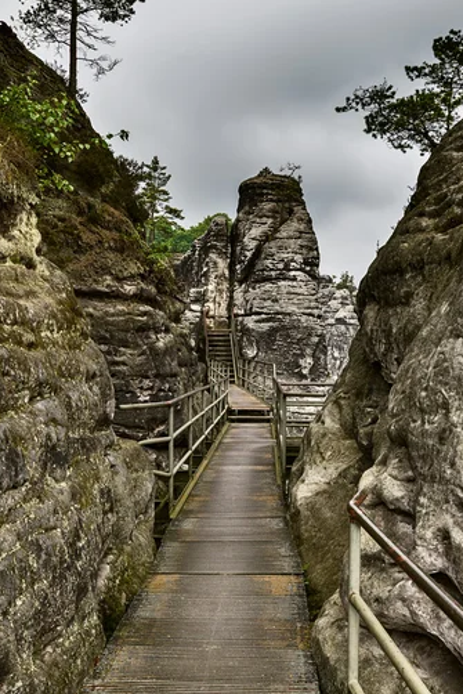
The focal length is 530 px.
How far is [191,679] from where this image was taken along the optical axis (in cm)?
346

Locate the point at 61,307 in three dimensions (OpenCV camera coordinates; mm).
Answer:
(-1347, -313, 4203)

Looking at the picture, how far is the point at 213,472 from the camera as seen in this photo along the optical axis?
883cm

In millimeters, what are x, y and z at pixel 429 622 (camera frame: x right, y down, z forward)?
(1011, 1410, 2791)

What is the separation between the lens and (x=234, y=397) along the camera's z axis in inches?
779

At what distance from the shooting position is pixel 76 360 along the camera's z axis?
4164 millimetres

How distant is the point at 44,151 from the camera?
26.8ft

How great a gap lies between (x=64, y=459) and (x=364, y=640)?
2180 mm

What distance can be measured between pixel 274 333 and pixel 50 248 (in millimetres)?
16938

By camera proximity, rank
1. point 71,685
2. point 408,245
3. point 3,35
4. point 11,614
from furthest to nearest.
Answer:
point 3,35 > point 408,245 > point 71,685 > point 11,614

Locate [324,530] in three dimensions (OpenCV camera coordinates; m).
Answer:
(0.90, 1.78, 5.27)

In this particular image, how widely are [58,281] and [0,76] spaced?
631cm

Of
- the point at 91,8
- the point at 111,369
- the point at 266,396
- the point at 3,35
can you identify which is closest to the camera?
the point at 111,369

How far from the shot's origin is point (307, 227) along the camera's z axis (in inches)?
998

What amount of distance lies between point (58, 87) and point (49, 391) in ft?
32.1

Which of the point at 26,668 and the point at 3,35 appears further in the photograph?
the point at 3,35

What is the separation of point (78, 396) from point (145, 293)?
4.59 metres

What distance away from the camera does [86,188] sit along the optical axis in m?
9.84

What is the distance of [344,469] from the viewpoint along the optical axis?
572 cm

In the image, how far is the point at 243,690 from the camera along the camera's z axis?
3350mm

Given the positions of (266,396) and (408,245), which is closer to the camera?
(408,245)

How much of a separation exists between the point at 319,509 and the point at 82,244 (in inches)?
204

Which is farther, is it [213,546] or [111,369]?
[111,369]
